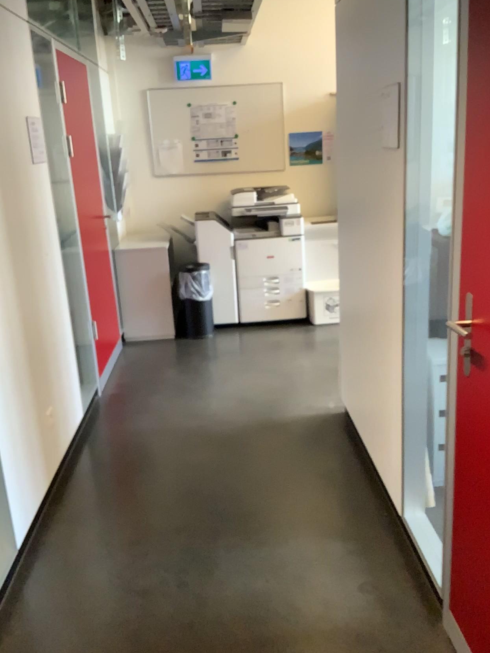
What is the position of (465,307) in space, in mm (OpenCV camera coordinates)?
(562, -48, 1606)

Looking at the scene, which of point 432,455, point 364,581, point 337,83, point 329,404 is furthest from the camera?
point 329,404

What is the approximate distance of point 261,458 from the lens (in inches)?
125

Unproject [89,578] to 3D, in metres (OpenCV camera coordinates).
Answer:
(-0.58, 0.94, 2.39)

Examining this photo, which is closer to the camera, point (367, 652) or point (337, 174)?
point (367, 652)

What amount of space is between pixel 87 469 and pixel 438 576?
1.81 m

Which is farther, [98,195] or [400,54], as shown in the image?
[98,195]

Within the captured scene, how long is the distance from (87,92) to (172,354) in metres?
1.96

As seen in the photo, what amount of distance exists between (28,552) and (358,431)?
5.37 feet

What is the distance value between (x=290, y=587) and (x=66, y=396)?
1511 millimetres

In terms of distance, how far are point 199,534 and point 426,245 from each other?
1.46 m

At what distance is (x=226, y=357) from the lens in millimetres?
4646

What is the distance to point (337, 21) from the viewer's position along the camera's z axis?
8.42 ft

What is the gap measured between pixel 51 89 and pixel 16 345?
1.51 metres

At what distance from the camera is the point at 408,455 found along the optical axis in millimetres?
2390

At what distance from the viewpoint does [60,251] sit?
10.8 ft

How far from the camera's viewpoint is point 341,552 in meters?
2.44

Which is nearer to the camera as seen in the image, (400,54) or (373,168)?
(400,54)

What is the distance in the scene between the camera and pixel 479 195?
1450 mm

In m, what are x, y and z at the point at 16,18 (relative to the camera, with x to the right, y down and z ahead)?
(-1.01, -1.36, 2.79)

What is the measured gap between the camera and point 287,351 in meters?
4.69

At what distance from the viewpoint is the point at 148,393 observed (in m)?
4.10

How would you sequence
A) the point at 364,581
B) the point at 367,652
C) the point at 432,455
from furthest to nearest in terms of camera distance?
the point at 364,581 → the point at 432,455 → the point at 367,652
